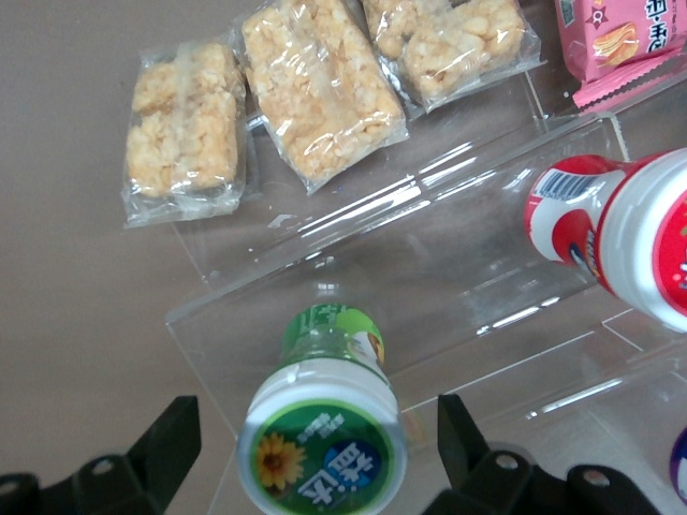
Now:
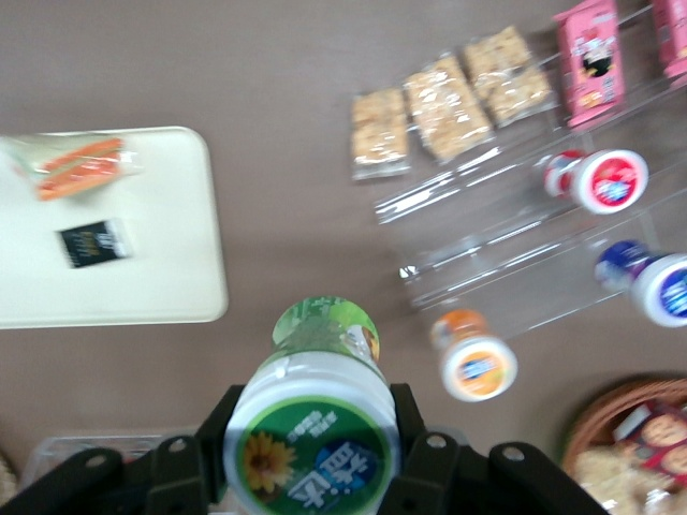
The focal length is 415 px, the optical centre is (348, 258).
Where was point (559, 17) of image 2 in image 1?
out of view
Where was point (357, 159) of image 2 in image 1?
[132, 184]
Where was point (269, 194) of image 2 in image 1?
[21, 251]
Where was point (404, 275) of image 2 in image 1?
hidden
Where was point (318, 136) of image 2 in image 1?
[96, 143]
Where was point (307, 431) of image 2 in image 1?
moved
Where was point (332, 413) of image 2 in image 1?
moved
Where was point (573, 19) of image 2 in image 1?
out of view
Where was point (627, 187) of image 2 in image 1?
out of view
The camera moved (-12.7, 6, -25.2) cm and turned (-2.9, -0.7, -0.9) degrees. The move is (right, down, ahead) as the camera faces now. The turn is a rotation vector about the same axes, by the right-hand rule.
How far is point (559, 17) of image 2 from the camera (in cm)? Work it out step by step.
Same point in image 1: out of view, so can't triangulate
Depth ~ 43.4 cm
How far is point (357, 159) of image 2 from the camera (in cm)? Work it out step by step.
Same point in image 1: (132, 184)
Lens distortion: small
Without the rotation = (132, 184) rotated by (2.9, 0.7, 0.9) degrees = (138, 159)
Disparity in x = 138 - 357 = -219 px
Pixels from centre = 138 - 348 = -210 px
Depth = (focal length * move right - pixels from centre * move ahead) / disparity = (415 * (-12.7) - (-210) * (-25.2)) / (-219) = (-5270.5 - 5292) / (-219) = -10562.5 / (-219) = 48.2 cm
